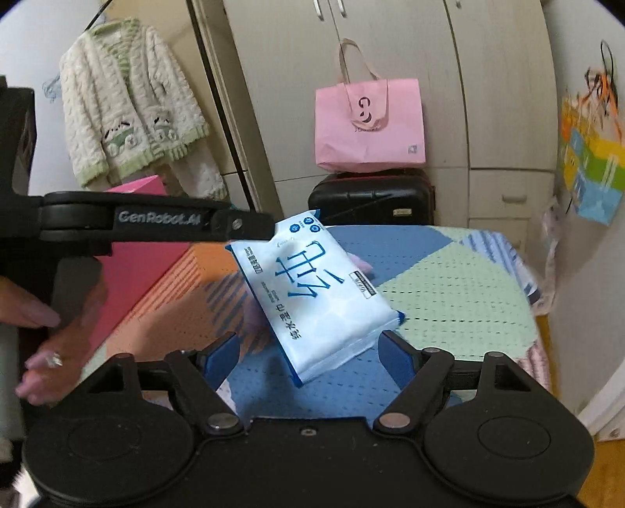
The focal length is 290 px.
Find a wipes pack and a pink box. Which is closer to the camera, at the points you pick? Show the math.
Wipes pack: at (313, 297), depth ≈ 18.8 cm
Pink box: at (133, 250), depth ≈ 28.6 cm
Compare the depths: 18.8 < 28.6
Closer to the camera: wipes pack
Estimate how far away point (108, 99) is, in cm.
69.0
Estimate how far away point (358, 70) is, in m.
0.724
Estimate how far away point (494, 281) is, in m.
0.205
